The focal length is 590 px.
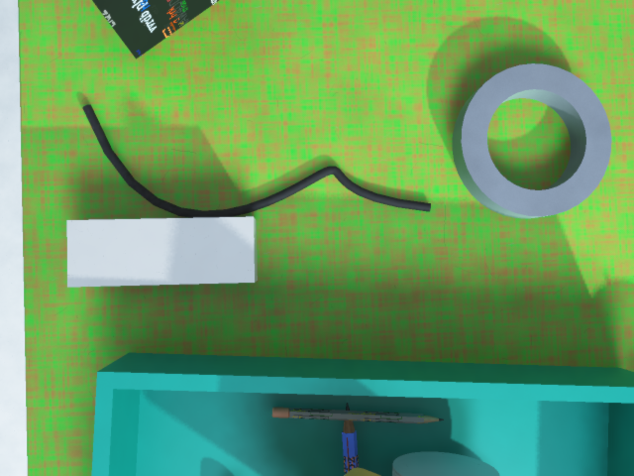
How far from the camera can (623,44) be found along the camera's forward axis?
0.471 m

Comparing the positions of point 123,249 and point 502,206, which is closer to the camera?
point 123,249

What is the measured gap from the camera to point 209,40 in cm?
45.3

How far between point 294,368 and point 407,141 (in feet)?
0.636

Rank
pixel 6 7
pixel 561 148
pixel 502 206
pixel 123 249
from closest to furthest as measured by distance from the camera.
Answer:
pixel 123 249 < pixel 502 206 < pixel 561 148 < pixel 6 7

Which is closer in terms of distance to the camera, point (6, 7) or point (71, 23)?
point (71, 23)

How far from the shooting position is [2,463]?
4.378ft

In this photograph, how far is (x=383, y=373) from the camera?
1.307 ft

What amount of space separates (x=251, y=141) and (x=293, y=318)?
0.140m

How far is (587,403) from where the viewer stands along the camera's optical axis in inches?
17.94

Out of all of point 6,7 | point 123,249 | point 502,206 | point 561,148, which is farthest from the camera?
point 6,7

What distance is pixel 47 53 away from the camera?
44.6 centimetres

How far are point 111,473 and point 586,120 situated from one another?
0.414 metres

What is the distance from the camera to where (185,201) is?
447 millimetres

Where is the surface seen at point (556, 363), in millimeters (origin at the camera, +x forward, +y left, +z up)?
(459, -187, -98)

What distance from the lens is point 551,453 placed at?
1.485ft

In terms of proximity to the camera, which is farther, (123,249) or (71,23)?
(71,23)

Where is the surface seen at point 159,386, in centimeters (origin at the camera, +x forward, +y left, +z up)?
(36.8, 9.8, -9.3)

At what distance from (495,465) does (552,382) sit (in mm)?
100

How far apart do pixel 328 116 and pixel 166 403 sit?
249 mm

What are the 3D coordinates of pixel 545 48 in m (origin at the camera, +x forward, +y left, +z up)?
(0.467, -0.182, 0.151)

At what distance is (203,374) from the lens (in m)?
0.371

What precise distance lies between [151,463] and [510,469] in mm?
272
